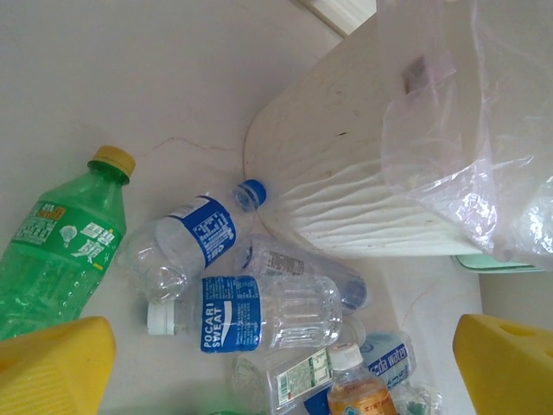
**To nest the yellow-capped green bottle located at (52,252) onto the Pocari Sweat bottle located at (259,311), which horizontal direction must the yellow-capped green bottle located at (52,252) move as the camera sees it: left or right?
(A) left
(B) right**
(B)

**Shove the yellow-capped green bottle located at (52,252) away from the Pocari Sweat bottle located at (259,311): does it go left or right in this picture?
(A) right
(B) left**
(B)

